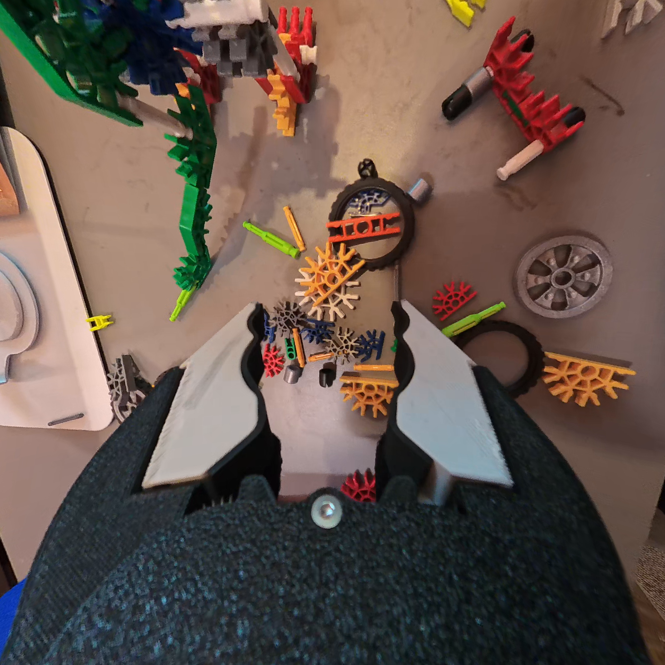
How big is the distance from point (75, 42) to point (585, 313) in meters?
0.21

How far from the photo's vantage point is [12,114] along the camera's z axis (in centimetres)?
18.6

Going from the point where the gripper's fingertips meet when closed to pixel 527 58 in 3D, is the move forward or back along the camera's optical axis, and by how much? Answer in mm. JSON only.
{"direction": "back", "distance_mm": 47}

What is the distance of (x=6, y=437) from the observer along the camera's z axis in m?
0.27

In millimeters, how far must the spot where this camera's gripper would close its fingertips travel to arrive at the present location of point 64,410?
260

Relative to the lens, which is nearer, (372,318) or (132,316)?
(372,318)

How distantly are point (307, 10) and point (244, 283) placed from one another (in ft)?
0.44

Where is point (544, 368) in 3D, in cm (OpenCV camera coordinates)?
(11.0, 1.9, 14.4)

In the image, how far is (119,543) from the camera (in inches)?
1.98

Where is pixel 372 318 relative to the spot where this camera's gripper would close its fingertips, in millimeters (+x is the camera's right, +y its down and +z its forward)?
(24, 7, 13)

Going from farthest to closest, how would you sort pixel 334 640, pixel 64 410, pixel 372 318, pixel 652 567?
pixel 652 567
pixel 64 410
pixel 372 318
pixel 334 640

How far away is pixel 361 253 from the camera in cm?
15.7

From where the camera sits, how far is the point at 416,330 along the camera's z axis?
0.11 m

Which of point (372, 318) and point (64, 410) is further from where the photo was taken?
point (64, 410)

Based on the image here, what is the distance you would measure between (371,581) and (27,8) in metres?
0.14

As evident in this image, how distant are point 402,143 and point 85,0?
12.1 centimetres

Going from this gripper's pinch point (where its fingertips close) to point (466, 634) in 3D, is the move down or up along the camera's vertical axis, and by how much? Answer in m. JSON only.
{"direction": "down", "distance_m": 0.057}

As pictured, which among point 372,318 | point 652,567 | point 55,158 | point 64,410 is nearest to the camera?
point 372,318

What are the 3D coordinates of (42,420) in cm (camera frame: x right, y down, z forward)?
(-26.0, 7.9, 25.0)

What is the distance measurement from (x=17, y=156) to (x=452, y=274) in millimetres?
294

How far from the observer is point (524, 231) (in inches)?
5.38

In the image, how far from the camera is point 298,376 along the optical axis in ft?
0.58

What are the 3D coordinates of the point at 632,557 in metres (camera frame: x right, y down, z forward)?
(0.173, 0.129, 0.161)

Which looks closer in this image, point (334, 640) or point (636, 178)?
point (334, 640)

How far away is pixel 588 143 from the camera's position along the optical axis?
0.12 metres

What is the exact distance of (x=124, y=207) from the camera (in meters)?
0.18

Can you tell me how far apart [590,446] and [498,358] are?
2.72 inches
